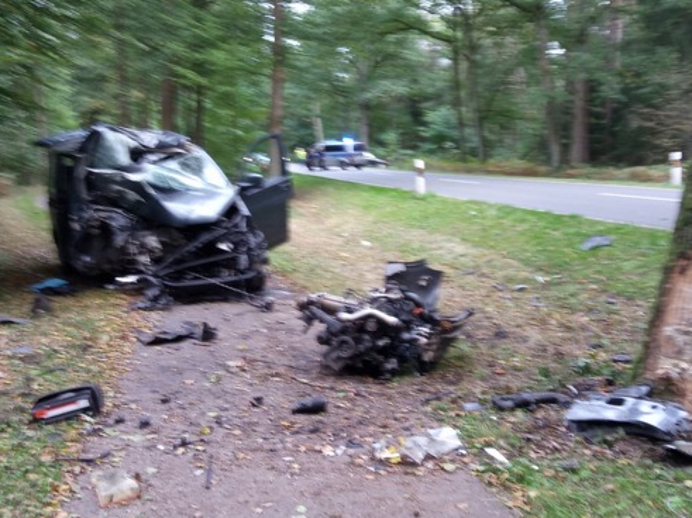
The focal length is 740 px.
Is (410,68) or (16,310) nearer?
(16,310)

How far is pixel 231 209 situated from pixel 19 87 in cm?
282

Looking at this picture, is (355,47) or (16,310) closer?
(16,310)

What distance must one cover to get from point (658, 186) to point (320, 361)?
15.5m

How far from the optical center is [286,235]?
386 inches

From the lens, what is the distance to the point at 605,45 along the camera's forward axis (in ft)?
88.0

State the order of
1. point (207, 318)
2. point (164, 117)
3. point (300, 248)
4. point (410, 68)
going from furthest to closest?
point (410, 68)
point (164, 117)
point (300, 248)
point (207, 318)

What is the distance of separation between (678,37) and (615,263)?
1753 cm

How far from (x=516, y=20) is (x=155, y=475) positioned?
29223mm

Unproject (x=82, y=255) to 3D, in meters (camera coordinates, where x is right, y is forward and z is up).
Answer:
(-3.02, 8.60, 0.04)

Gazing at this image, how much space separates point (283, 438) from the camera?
15.5 feet

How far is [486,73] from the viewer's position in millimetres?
36253

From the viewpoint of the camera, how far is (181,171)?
361 inches

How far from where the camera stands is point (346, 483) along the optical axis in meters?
4.07

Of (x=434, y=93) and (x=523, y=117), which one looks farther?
(x=434, y=93)

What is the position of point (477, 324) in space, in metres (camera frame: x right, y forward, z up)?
(1.43, 8.09, -0.71)

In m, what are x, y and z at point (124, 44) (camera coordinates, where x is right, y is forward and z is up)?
(-3.31, 11.21, 3.22)

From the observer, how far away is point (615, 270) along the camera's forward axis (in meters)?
9.87

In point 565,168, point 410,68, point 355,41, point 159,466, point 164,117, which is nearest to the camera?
point 159,466

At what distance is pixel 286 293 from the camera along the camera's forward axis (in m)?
9.49

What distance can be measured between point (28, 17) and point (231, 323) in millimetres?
3696

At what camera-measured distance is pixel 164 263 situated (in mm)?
8477

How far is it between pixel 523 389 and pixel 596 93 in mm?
25431
